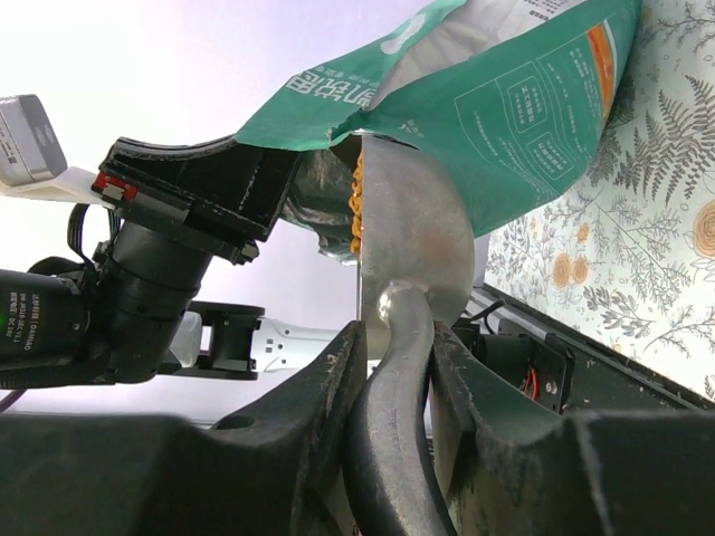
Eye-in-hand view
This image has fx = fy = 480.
Prompt: Which of the spot at pixel (565, 283) or the spot at pixel (494, 141) is the shorter distance from the camera? Answer in a sentence.
Response: Of the spot at pixel (565, 283) and the spot at pixel (494, 141), the camera is closer to the spot at pixel (494, 141).

Prompt: Estimate the true distance between the spot at pixel (434, 49) and the spot at pixel (565, 283). Give it in m. Answer in a sentence.
Response: The distance from the spot at pixel (434, 49) to the spot at pixel (565, 283) is 0.310 meters.

Prompt: For my depth test, please say which of the spot at pixel (434, 49) and the spot at pixel (522, 318) is the farther object. Answer in a sentence.
Response: Seen from the camera, of the spot at pixel (434, 49) and the spot at pixel (522, 318) the further one is the spot at pixel (522, 318).

